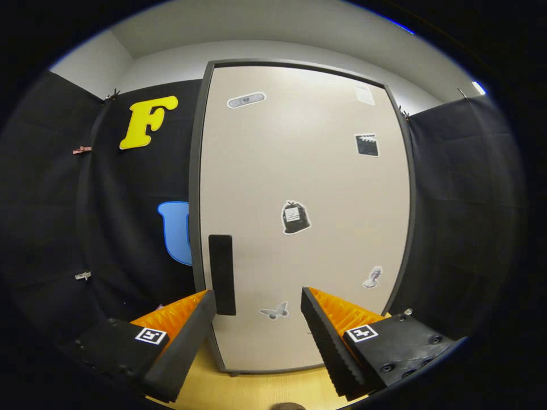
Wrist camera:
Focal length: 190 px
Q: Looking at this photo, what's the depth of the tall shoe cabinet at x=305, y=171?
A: 25.7 cm
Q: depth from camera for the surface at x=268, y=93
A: 25.4 cm
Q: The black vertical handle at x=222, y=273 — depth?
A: 24.0 cm
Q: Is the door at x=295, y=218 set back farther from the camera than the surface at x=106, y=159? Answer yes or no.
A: no
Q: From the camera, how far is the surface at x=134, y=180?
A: 68.6 cm
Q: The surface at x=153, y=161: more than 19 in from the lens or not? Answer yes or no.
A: yes
